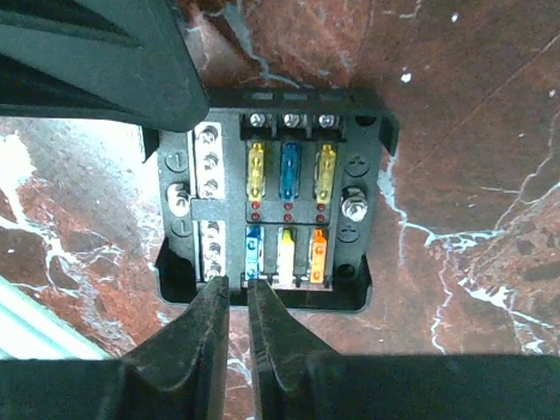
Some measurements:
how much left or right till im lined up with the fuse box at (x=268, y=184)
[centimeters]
right by 1.6
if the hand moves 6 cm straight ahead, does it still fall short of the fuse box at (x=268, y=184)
No.
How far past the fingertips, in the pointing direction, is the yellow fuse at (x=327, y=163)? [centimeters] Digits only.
4.1
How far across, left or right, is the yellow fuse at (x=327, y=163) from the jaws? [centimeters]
right by 3.6
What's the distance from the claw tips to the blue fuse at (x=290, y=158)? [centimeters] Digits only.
5.1
